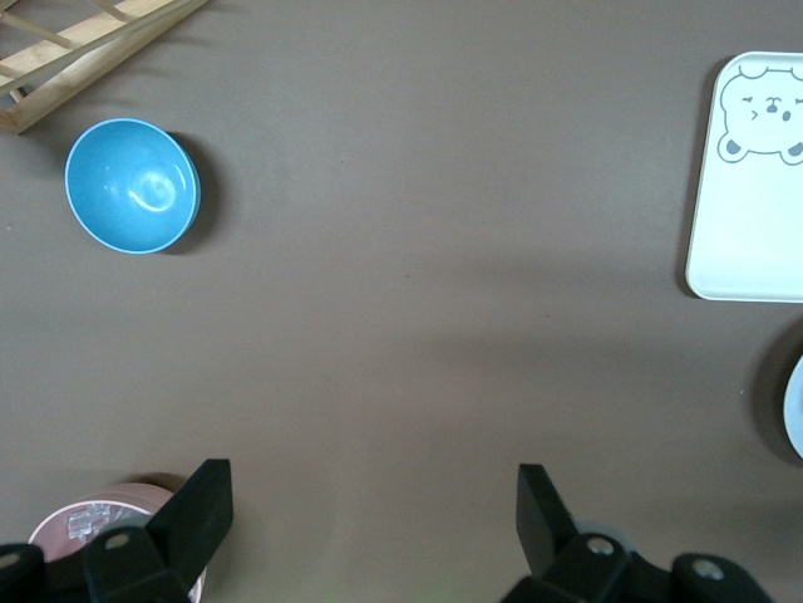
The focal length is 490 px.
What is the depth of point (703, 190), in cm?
54.4
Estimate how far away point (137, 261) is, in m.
0.560
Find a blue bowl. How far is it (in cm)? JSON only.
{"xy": [131, 185], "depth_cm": 52.9}
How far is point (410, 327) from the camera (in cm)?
57.6
